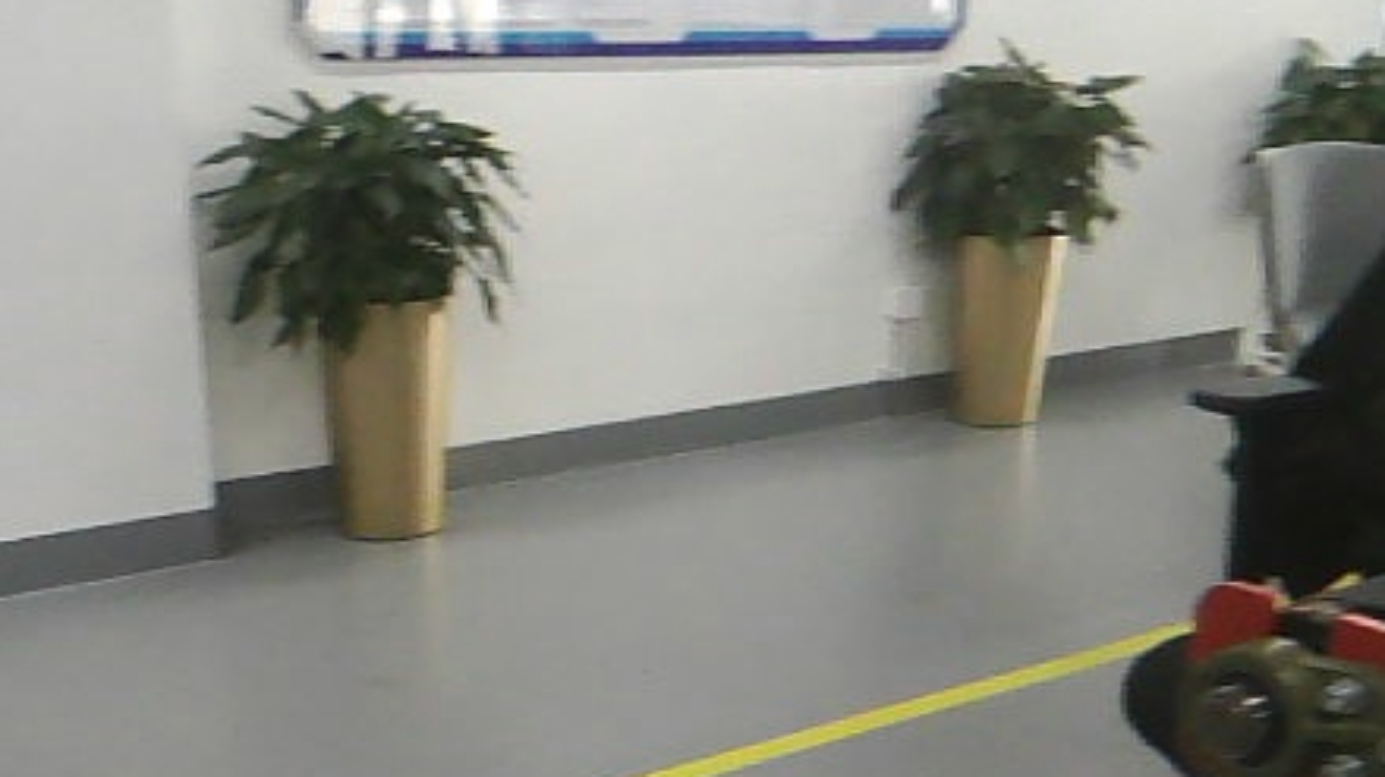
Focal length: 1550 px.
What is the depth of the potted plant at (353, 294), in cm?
344.3
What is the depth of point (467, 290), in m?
3.830
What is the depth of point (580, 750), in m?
2.468
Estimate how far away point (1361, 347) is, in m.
1.761
